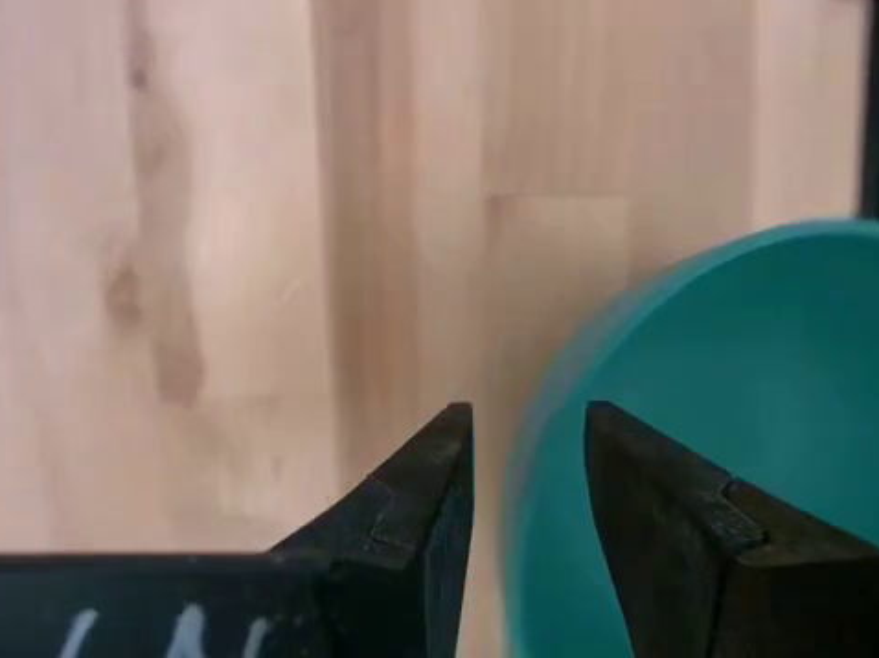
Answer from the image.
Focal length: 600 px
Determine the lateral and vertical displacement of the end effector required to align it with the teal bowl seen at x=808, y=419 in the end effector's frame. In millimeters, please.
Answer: right by 89 mm / down by 31 mm
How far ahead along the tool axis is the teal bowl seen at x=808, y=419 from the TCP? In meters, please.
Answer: 0.063 m
